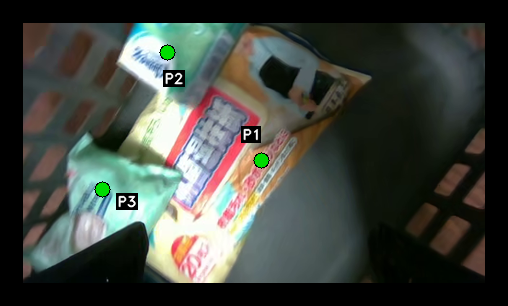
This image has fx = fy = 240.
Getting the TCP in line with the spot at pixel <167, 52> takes 4.5 cm to the left and 6.6 cm up.
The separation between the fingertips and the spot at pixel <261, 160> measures 6.7 cm.
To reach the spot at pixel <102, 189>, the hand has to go left.
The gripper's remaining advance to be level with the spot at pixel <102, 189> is 5.3 cm.
